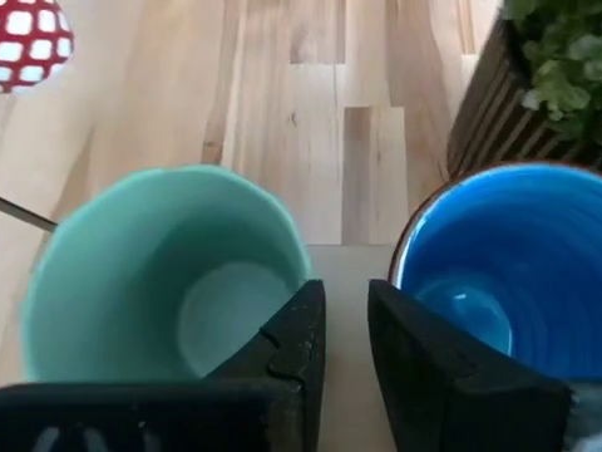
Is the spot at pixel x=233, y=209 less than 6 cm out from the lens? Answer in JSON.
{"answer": false}
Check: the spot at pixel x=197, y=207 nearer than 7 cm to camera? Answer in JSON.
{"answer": false}
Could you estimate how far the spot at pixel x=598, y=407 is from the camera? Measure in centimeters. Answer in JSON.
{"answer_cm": 3.4}
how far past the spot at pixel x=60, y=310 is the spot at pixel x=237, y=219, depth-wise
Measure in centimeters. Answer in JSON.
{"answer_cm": 2.4}
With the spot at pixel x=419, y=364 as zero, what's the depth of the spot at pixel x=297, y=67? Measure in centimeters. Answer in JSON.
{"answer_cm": 24.5}
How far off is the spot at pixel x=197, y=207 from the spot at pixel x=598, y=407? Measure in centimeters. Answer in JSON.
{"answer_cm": 13.4}
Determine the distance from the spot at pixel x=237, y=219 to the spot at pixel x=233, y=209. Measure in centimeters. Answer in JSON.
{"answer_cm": 0.8}
